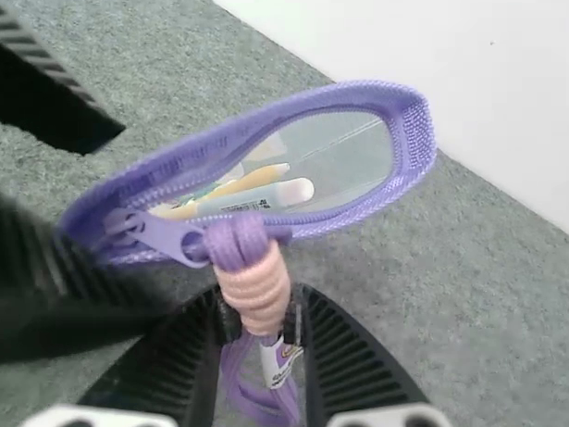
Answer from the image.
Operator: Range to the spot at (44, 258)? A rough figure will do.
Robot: 0.07 m
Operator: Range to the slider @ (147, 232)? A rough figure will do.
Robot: 0.09 m
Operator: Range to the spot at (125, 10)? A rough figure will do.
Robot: 0.42 m
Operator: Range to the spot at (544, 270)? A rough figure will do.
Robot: 0.46 m
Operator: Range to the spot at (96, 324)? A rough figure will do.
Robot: 0.08 m
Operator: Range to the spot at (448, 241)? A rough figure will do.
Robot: 0.43 m
